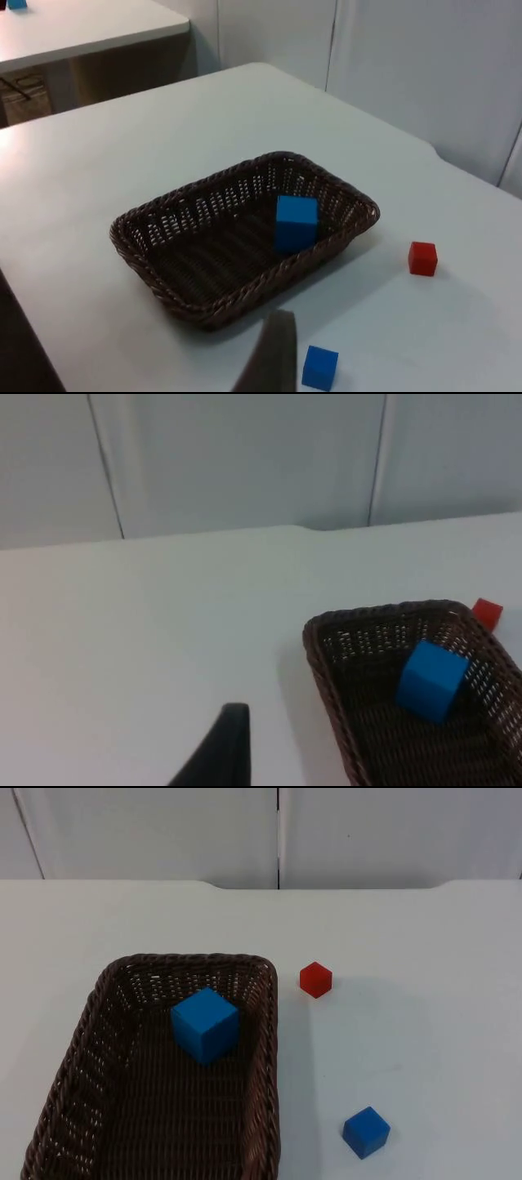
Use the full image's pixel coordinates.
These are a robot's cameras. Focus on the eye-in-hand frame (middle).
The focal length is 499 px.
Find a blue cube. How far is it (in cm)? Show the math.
Position in the image: (429, 679)
Endpoints: (415, 713), (445, 648)
Size in the image = √((445 - 415)² + (713 - 648)²) = 72 px
True size ≈ 7.1 cm
Depth = focal length × true size / size in the image = 499 × 7.1 / 72 = 49.2 cm
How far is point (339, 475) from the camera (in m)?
0.773
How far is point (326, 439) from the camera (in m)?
0.730
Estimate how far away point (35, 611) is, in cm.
64.4
